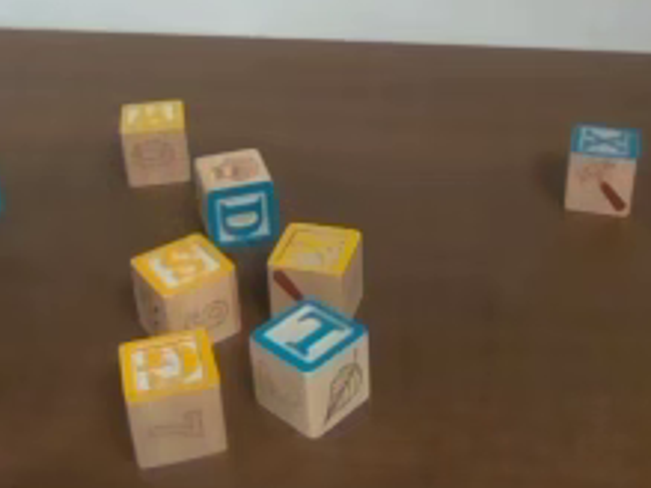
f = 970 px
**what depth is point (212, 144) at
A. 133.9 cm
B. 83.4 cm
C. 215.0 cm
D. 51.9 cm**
D

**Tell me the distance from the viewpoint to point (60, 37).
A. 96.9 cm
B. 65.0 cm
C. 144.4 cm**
B

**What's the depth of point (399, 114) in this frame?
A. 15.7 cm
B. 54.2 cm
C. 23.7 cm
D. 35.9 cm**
B

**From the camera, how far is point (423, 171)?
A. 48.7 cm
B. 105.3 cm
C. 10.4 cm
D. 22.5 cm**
A

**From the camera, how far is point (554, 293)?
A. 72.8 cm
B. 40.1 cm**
B

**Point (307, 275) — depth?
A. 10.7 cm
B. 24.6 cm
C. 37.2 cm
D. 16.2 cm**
C

